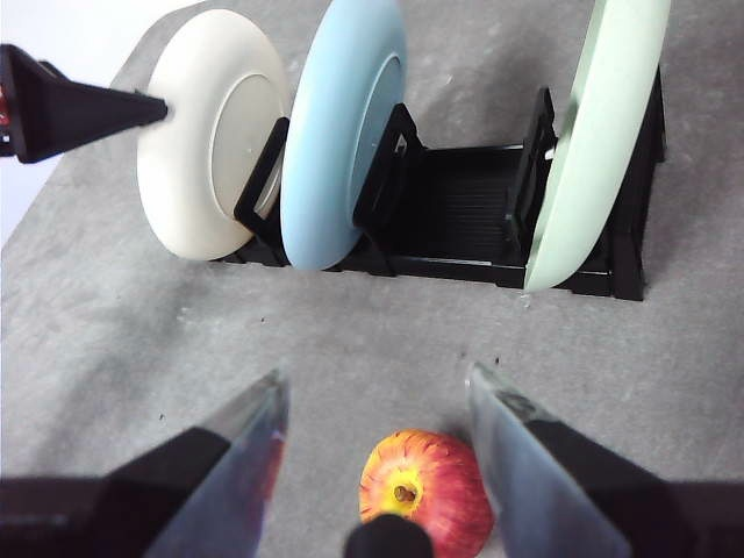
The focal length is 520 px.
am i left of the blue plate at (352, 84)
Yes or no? No.
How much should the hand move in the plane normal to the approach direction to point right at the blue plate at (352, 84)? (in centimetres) Aligning the claw with the blue plate at (352, 84) in the gripper's own frame takes 1.5 cm to the left and 6.7 cm up.
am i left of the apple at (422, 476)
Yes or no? Yes.
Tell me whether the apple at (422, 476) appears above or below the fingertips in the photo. In the photo, the apple at (422, 476) is below the fingertips.
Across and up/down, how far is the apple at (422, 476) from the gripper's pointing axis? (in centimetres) In gripper coordinates, pointing the fingers straight at the apple at (422, 476) calls for a shift of 2.1 cm to the right and 11.9 cm down.
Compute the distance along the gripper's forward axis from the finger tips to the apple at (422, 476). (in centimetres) The approach depth from the fingertips to the apple at (422, 476) is about 9.8 cm.
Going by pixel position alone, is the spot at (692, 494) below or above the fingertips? The spot at (692, 494) appears below the fingertips in the photo.
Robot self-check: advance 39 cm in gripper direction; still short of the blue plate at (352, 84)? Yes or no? No.
